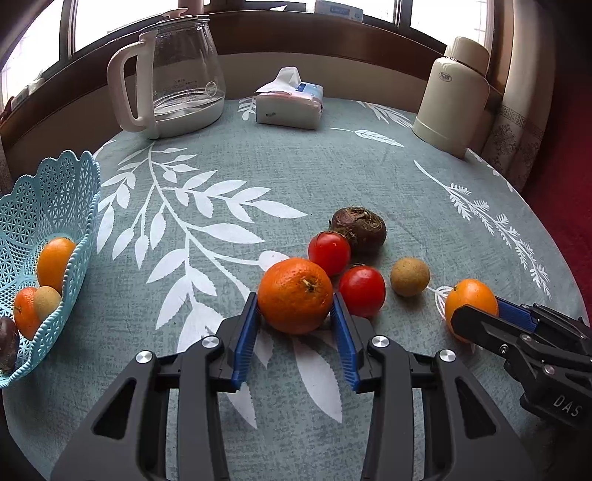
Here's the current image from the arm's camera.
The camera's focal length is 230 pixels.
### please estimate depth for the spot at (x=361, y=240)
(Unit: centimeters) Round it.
15 centimeters or so.

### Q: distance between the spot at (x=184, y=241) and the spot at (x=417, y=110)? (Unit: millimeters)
Around 724 millimeters, point to point.

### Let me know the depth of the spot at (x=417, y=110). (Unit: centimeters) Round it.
The spot at (x=417, y=110) sits about 54 centimeters away.

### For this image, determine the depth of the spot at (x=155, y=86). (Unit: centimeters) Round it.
Estimated at 22 centimeters.

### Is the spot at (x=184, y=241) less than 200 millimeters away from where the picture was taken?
Yep

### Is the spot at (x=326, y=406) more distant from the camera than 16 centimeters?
Nope

